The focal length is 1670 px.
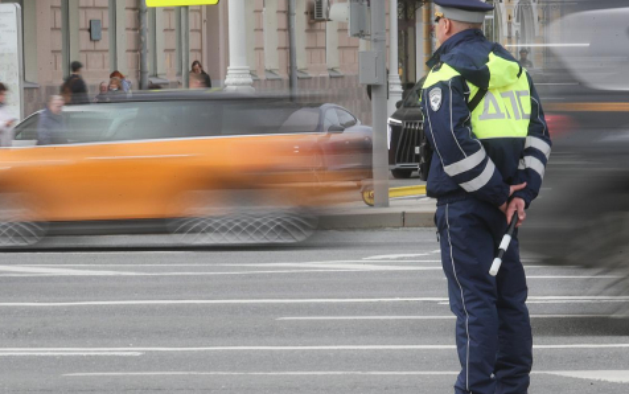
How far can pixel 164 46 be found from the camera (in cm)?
3274

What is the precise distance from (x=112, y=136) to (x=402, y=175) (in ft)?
39.8

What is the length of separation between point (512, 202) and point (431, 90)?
0.57 meters

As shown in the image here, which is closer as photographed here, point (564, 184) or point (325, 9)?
point (564, 184)

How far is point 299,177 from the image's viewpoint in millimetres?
15828

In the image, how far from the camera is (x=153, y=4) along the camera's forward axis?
1974 centimetres

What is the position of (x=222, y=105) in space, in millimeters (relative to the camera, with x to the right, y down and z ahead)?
(-873, -873, 15841)

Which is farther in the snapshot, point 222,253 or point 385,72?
point 385,72

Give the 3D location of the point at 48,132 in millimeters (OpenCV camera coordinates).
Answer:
(-2588, -623, 16196)

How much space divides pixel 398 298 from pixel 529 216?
2.01 metres

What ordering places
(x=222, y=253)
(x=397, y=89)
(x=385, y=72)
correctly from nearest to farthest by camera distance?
(x=222, y=253) < (x=385, y=72) < (x=397, y=89)

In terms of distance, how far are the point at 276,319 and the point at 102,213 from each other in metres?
5.54

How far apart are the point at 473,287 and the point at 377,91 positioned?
1252 centimetres

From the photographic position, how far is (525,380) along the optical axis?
698 centimetres

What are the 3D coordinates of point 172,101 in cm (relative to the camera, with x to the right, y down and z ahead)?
(-137, -92, 1607)

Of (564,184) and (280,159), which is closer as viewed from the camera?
(564,184)

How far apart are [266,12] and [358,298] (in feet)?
84.5

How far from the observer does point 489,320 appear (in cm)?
683

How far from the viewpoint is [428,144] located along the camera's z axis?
697cm

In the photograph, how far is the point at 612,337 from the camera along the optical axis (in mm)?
9654

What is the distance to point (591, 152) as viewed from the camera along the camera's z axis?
9675 millimetres

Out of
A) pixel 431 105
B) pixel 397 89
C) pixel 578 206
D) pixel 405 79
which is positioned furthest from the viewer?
pixel 405 79

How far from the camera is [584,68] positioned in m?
9.91
